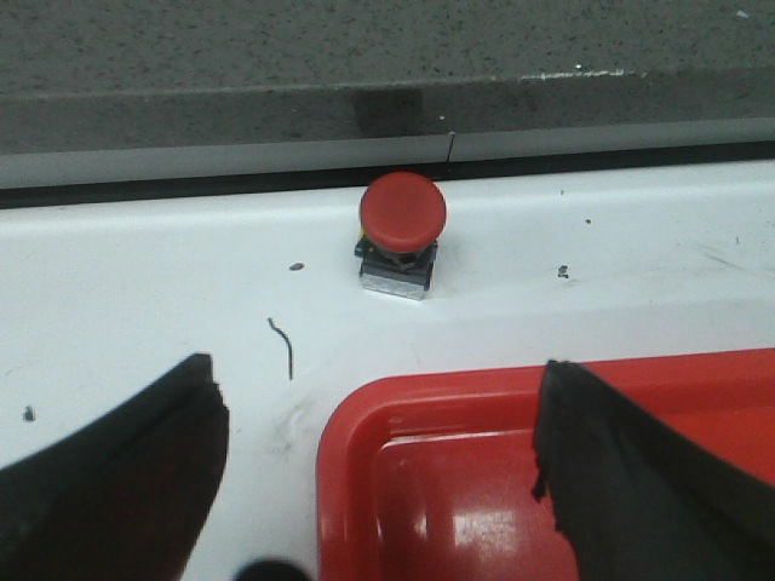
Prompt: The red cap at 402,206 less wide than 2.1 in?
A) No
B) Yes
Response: B) Yes

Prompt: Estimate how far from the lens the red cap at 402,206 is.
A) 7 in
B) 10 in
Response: B) 10 in

